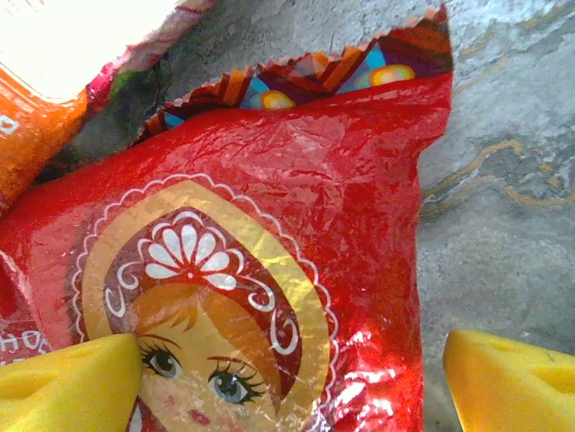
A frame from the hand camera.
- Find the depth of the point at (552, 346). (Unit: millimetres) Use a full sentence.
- In this image, the depth of the point at (552, 346) is roughly 102 millimetres.
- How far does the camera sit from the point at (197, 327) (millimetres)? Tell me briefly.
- The depth at the point at (197, 327) is 78 millimetres.
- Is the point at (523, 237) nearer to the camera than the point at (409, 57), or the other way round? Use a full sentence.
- Of the point at (409, 57) and the point at (523, 237), the shallower in depth is the point at (409, 57).
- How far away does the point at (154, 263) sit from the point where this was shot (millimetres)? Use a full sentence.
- The range from the camera to the point at (154, 263) is 81 millimetres.
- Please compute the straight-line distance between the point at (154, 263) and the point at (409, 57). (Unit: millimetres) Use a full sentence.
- From the point at (154, 263) to the point at (409, 57) it is 71 millimetres.
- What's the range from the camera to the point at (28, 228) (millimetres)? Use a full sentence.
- Seen from the camera, the point at (28, 228) lies at a depth of 89 millimetres.
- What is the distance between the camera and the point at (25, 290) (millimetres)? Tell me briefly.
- The depth of the point at (25, 290) is 94 millimetres.
